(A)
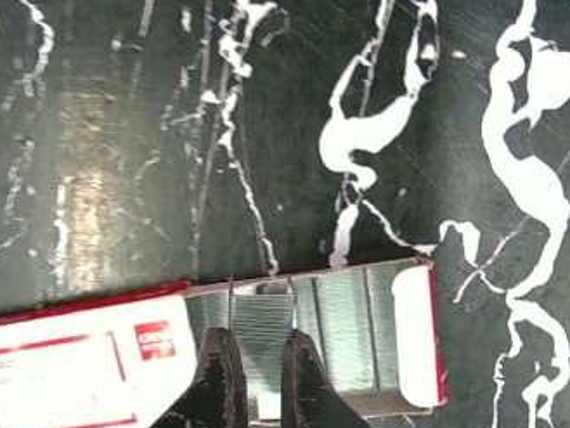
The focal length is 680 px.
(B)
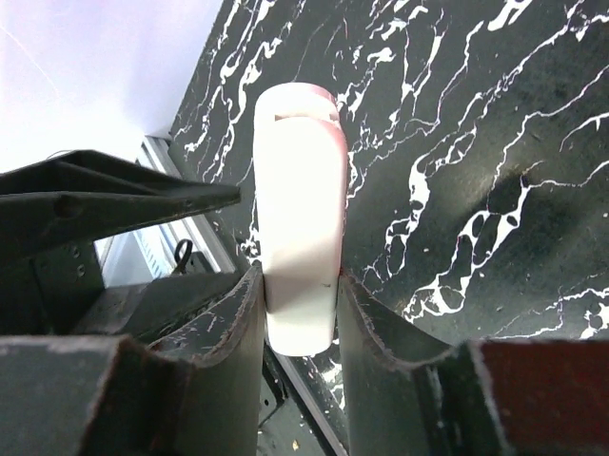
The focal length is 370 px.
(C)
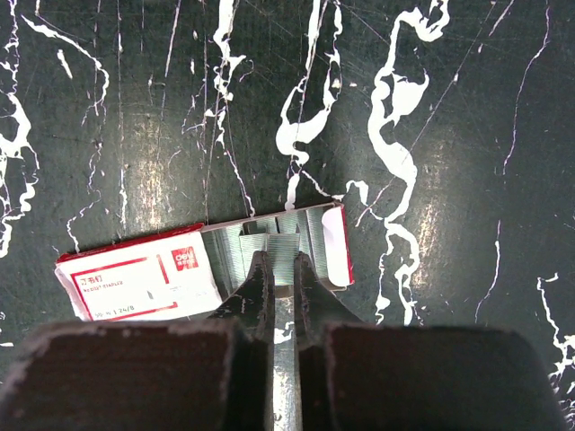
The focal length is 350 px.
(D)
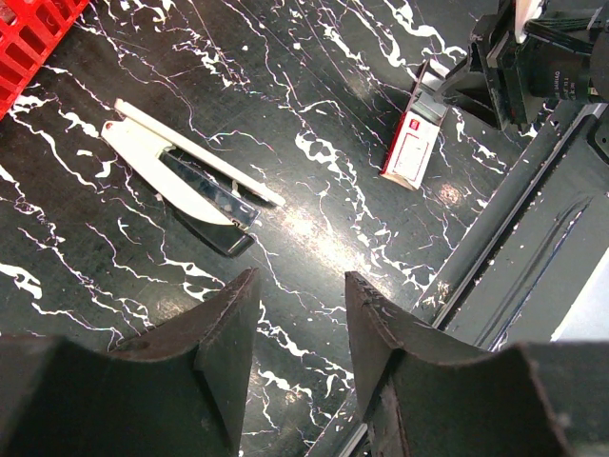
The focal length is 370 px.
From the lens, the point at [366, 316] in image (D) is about 4.2 in away.
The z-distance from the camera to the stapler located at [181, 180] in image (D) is 11.6 in.
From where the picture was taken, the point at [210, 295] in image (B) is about 7.4 in away.
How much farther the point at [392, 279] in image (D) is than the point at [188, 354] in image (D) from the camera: 12.1 in.
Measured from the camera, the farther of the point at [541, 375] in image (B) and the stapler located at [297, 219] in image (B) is the stapler located at [297, 219] in image (B).
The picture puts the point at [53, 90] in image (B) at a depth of 16.9 in.
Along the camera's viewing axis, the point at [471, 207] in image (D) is 15.6 in out.
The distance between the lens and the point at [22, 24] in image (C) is 5.5 in.
